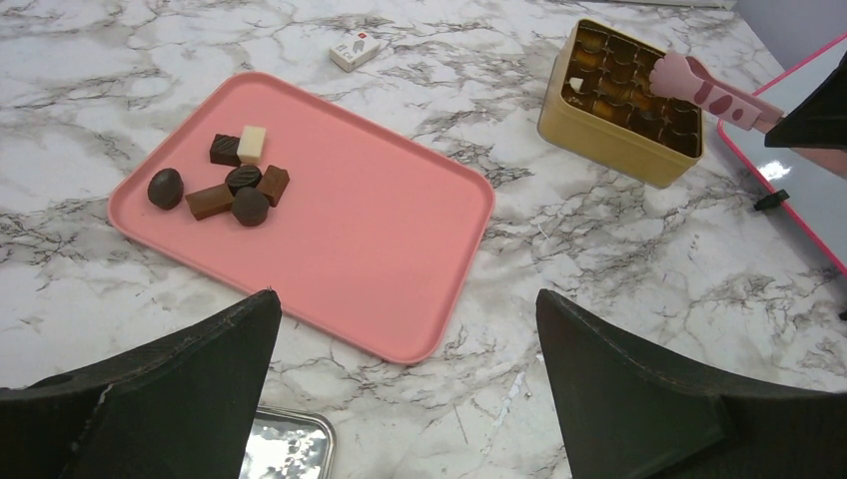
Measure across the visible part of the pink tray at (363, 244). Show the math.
Actual span ≈ 30.9 cm
Opposite edges: (166, 139), (462, 281)
Span in the image = √((462 − 166)² + (281 − 139)²) = 328 px
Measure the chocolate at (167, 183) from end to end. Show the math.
Actual span ≈ 3.3 cm
Opposite edges: (157, 205), (175, 170)
Span in the image = √((175 − 157)² + (205 − 170)²) = 39 px
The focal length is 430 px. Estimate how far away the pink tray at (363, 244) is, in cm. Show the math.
Distance = focal length × actual span / span in the image = 430 × 30.9 / 328 = 40.5 cm
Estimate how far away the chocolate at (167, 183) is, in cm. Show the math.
Distance = focal length × actual span / span in the image = 430 × 3.3 / 39 = 36.4 cm
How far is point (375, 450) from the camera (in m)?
0.33
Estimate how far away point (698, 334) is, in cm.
44.2
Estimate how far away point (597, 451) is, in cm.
9.8
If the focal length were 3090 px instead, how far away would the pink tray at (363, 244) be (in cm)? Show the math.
Distance = focal length × actual span / span in the image = 3090 × 30.9 / 328 = 291.1 cm
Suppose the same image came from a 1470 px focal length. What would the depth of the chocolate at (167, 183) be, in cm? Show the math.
Distance = focal length × actual span / span in the image = 1470 × 3.3 / 39 = 124.4 cm
